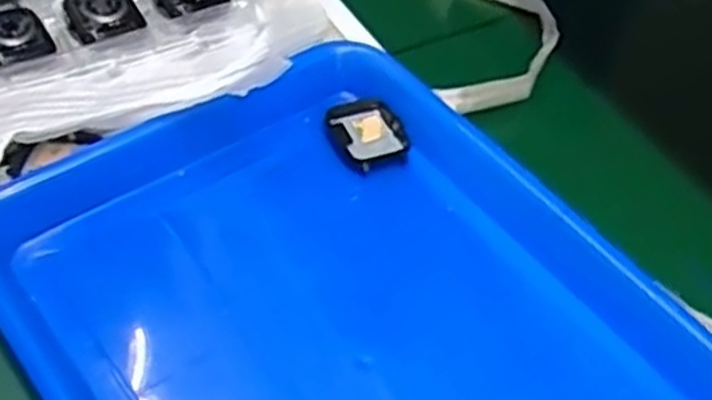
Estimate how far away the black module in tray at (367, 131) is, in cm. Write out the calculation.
Edge pixels: (333, 144), (401, 123)
True span ≈ 3.9 cm
Span in pixels = √((401 − 333)² + (144 − 123)²) = 71 px
Focal length ≈ 880 px
Depth = focal length × true span ÷ span in pixels = 880 × 3.9 ÷ 71 = 48.3 cm
